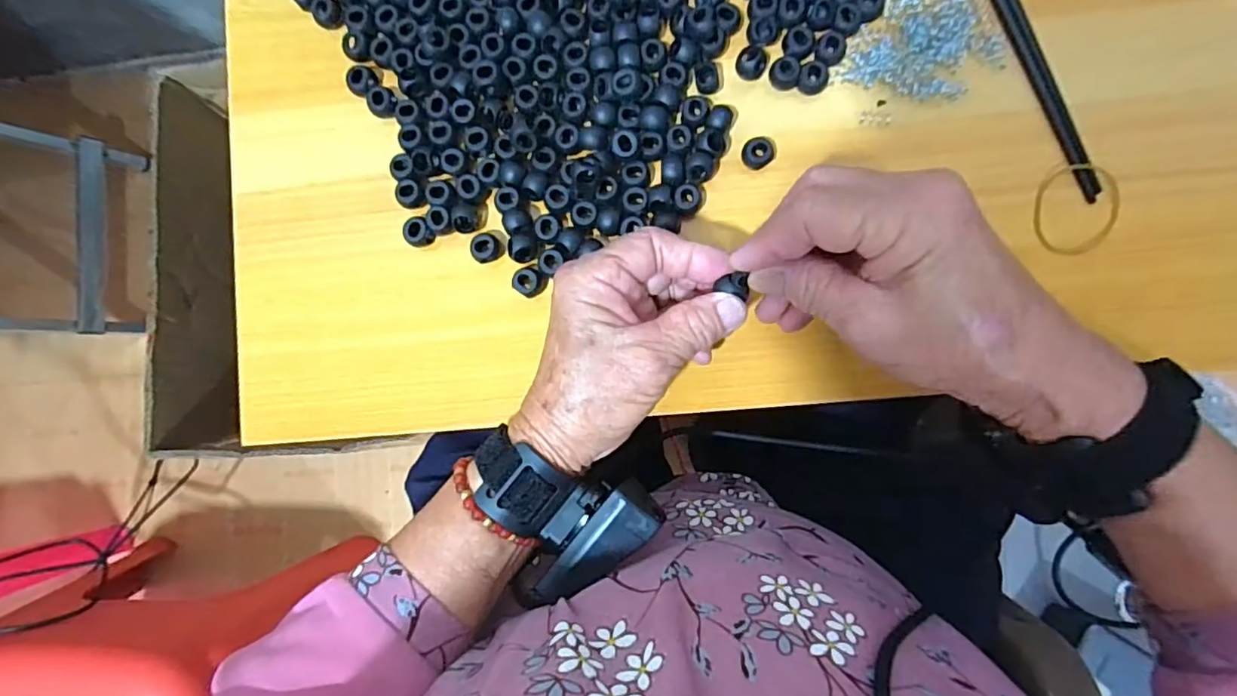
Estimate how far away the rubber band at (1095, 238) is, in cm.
31.7
